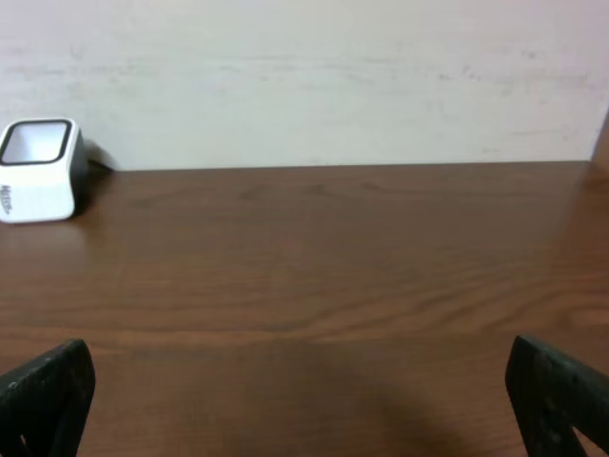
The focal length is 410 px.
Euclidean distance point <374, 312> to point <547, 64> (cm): 48.5
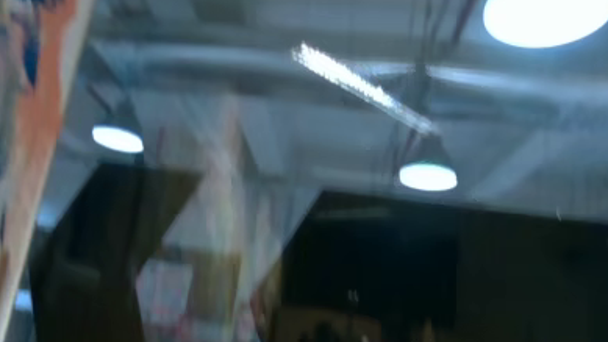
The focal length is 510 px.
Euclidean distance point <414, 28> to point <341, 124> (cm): 20.4
